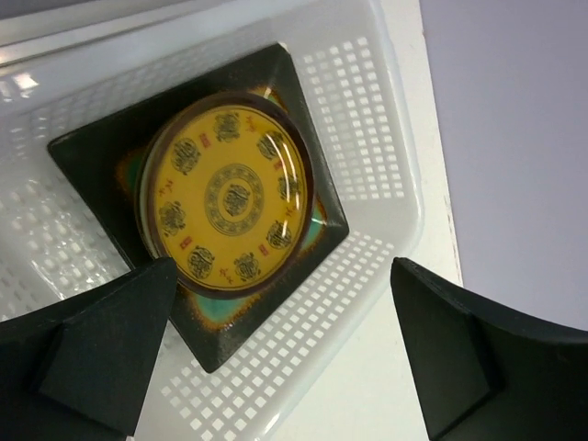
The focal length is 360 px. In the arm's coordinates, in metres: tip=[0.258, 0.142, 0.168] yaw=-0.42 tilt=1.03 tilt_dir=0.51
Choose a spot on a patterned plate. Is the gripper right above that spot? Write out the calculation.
Patterned plate: at (225, 195)
Going straight down, the gripper lands at: (164, 235)
Gap right in the picture ≈ 0.048 m
Gap up in the picture ≈ 0.023 m
Picture right, in the arm's axes = (cos(yaw), sin(yaw)) = (cos(-0.42), sin(-0.42)) = (0.913, -0.408)
Picture up, in the arm's axes = (-sin(yaw), cos(yaw)) = (0.408, 0.913)
Move = gap right * picture right + gap up * picture up = 0.048 * (0.913, -0.408) + 0.023 * (0.408, 0.913) = (0.053, 0.001) m
New position = tip + move = (0.258, 0.142) + (0.053, 0.001) = (0.311, 0.143) m
Distance to move = sqrt(0.053^2 + 0.001^2) = 0.053 m
Lined up (within 0.02 m)? 0.053 >= 0.02, so no
